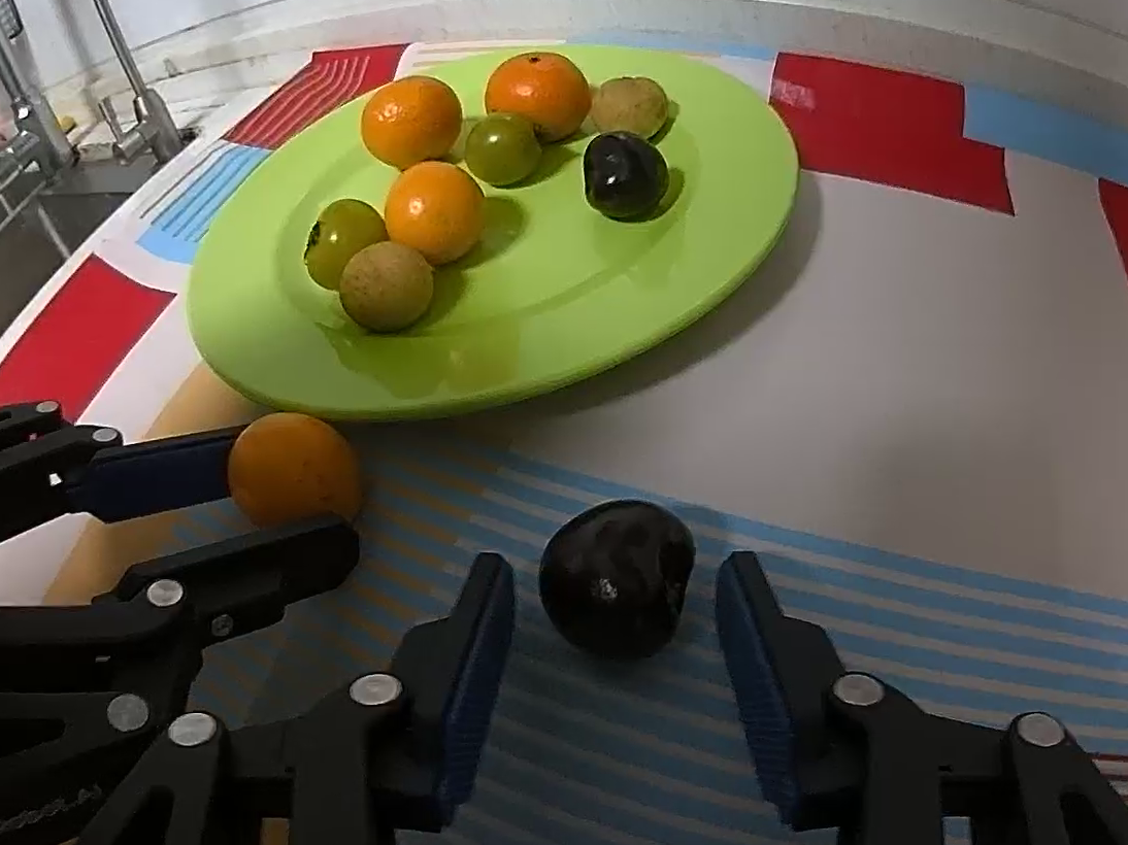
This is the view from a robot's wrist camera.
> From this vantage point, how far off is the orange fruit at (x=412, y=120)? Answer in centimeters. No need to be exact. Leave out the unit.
21
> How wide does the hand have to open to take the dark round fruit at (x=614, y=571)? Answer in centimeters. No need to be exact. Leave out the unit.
3
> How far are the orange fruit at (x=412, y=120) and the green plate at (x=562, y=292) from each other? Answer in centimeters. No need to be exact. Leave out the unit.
10
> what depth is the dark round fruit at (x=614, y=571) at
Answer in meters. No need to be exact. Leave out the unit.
0.10
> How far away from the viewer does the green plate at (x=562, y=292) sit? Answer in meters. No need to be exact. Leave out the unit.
0.18
